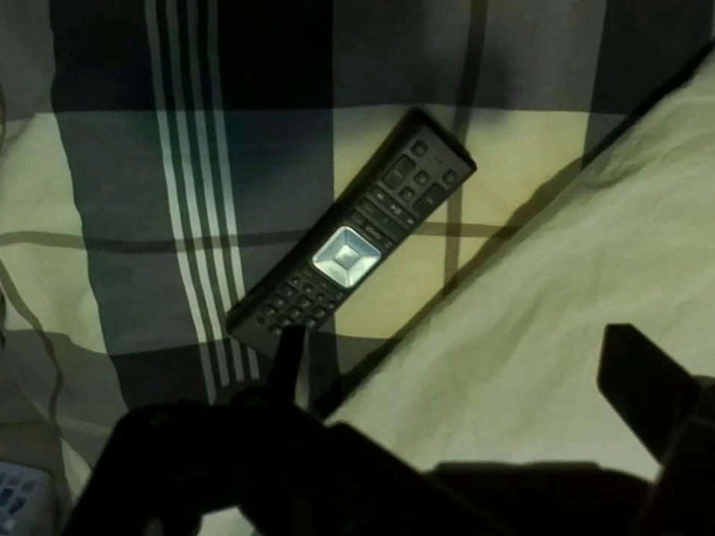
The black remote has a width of 1.8 in.
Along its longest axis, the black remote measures 7.3 in.
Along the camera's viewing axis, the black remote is 12.3 in out.
